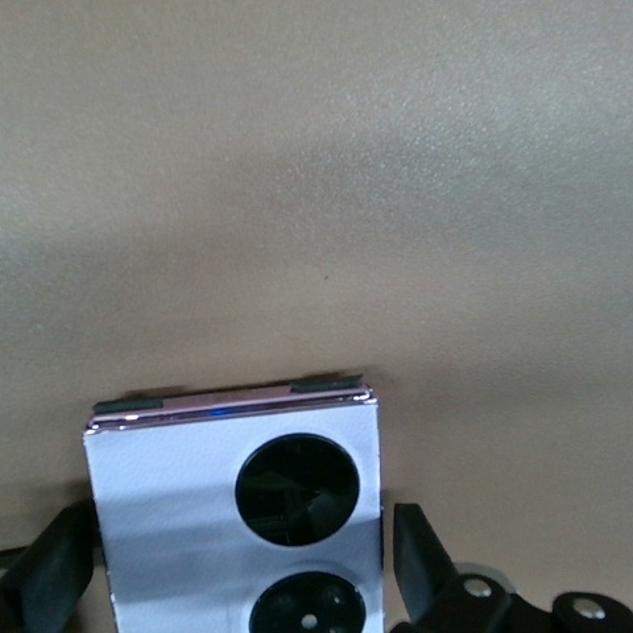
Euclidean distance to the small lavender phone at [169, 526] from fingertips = 3.9 centimetres
